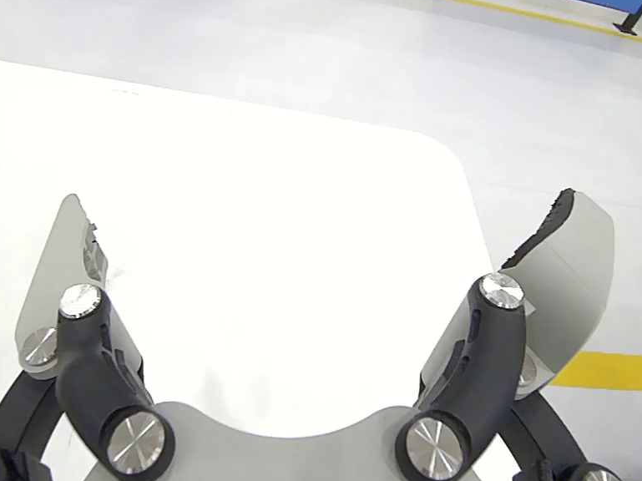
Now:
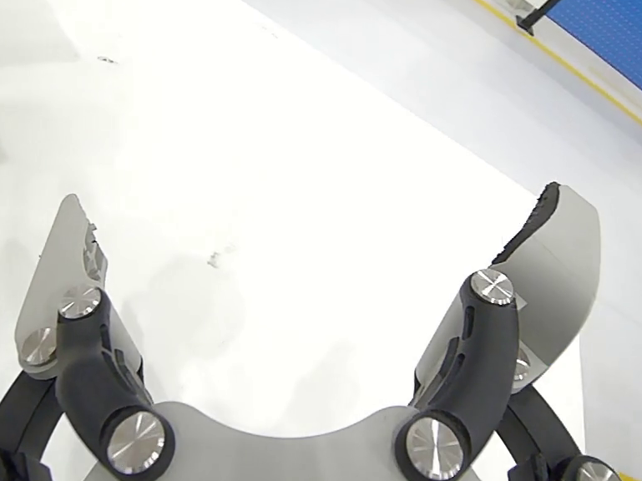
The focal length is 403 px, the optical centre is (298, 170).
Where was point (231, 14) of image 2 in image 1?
[93, 94]
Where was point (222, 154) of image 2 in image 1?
[100, 205]
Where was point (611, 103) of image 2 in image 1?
[553, 23]
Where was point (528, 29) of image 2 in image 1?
out of view
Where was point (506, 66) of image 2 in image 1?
[439, 32]
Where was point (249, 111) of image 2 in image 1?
[120, 164]
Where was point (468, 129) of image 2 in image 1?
[423, 102]
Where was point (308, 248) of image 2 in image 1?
[191, 251]
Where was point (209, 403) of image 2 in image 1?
hidden
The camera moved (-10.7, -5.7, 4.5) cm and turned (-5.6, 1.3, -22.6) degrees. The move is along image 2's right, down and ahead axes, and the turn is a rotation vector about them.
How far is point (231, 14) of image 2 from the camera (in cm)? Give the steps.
Match in image 1: (93, 94)
Lens distortion: small
Corrected for the turn = (93, 94) rotated by (5.6, -1.3, 22.6) degrees = (130, -27)
Parallax in x = 130 - 231 = -101 px
Pixels from centre = 130 - 298 = -168 px
Depth = (focal length * move right - pixels from centre * move ahead) / parallax = (403 * (-10.7) - (-168) * 4.5) / (-101) = (-4312.1 - (-756)) / (-101) = -3556.1 / (-101) = 35.2 cm
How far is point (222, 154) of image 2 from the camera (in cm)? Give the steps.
Match in image 1: (100, 205)
Lens distortion: small
Corrected for the turn = (100, 205) rotated by (5.6, -1.3, 22.6) degrees = (97, 85)
Parallax in x = 97 - 222 = -125 px
Pixels from centre = 97 - 298 = -201 px
Depth = (focal length * move right - pixels from centre * move ahead) / parallax = (403 * (-10.7) - (-201) * 4.5) / (-125) = (-4312.1 - (-904.5)) / (-125) = -3407.6 / (-125) = 27.3 cm
